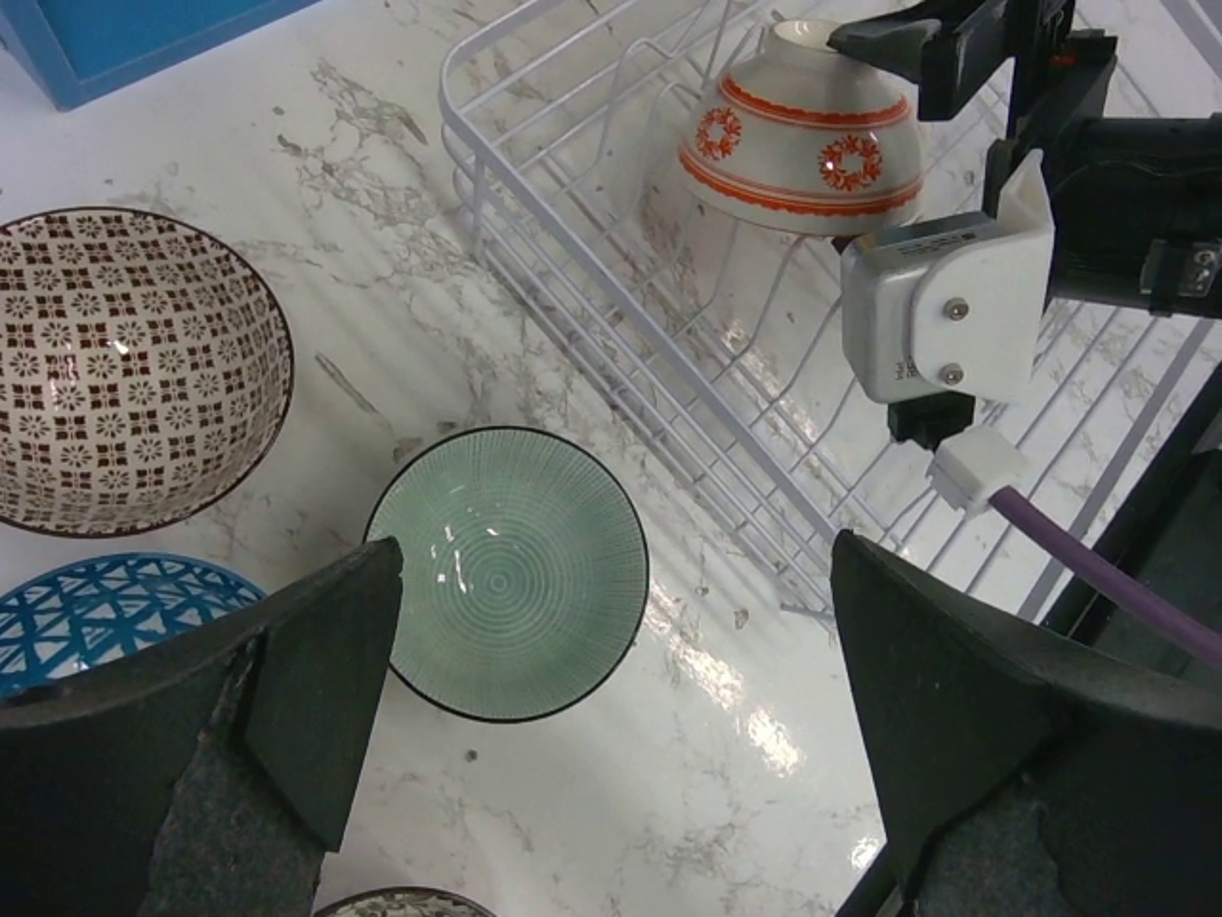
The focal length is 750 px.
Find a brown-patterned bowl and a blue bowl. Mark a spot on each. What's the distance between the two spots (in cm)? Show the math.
Brown-patterned bowl: pixel (146, 348), depth ≈ 29.9 cm
Blue bowl: pixel (90, 612), depth ≈ 26.3 cm
Gap across the image ≈ 9.9 cm
Depth gap = 29.9 − 26.3 = 3.6 cm
Distance = √(gap across the image² + depth gap²) = √(9.9² + 3.6²) = 10.5 cm
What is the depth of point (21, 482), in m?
0.256
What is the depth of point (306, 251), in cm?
34.1
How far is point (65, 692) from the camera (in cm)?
7.5
